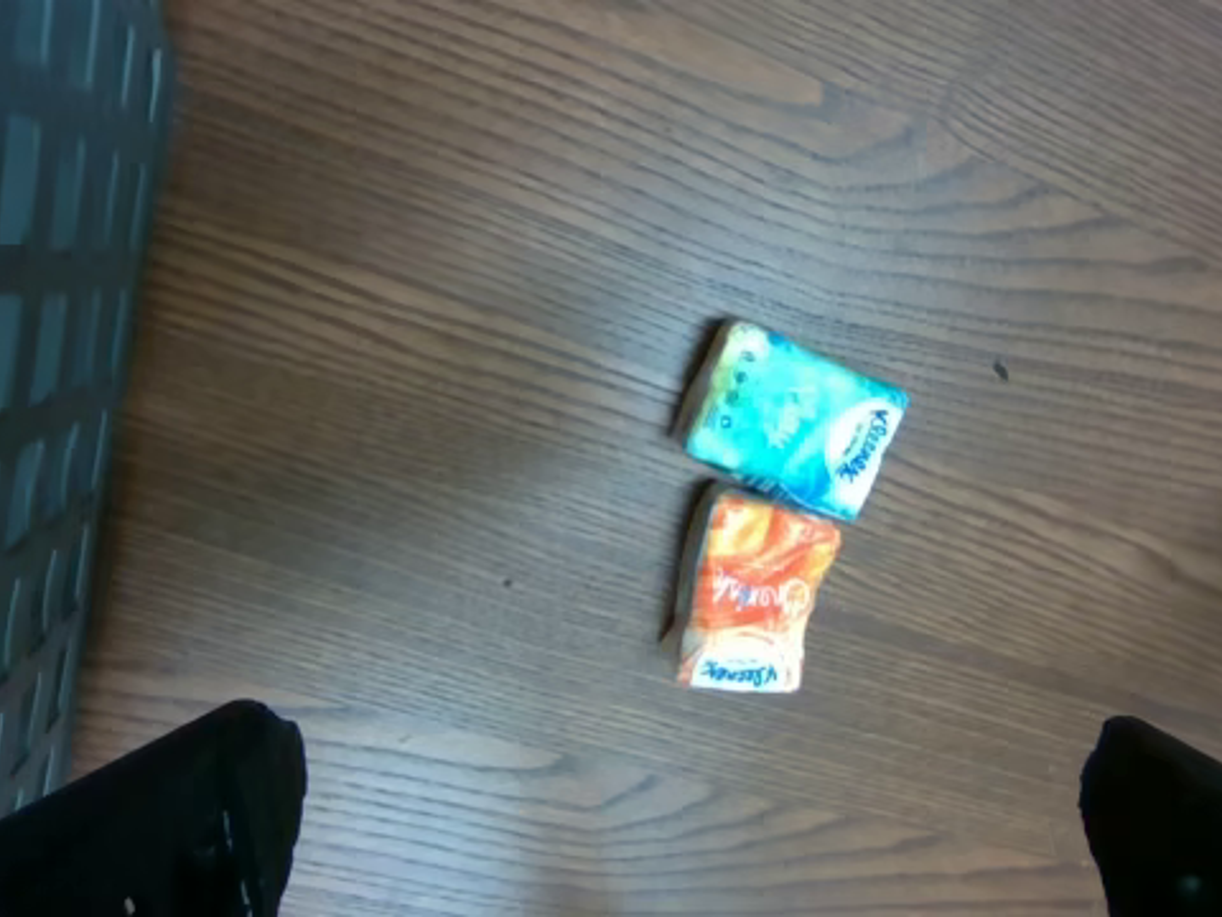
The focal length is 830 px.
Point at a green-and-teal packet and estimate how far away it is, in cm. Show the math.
Pixel: (787, 421)
Edges: (697, 381), (878, 462)
Size in the image = √((878 - 697)² + (462 - 381)²) = 198 px
Actual size ≈ 7.4 cm
Distance from the camera = focal length · actual size / size in the image = 830 · 7.4 / 198 = 31.0 cm
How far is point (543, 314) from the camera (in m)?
0.306
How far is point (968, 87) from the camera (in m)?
0.320
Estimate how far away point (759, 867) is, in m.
0.369
